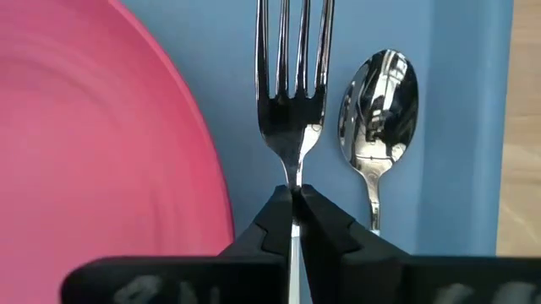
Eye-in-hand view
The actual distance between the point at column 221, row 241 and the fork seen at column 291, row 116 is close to 2.2 inches.
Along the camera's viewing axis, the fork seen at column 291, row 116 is 4.2 inches out.
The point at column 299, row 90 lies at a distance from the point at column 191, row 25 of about 2.7 inches.
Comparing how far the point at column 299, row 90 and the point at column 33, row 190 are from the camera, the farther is the point at column 33, row 190.
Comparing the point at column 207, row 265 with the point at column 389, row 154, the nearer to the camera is the point at column 207, row 265.
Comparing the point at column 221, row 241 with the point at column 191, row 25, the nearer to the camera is the point at column 221, row 241.
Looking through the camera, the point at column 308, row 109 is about 4.1 inches away.
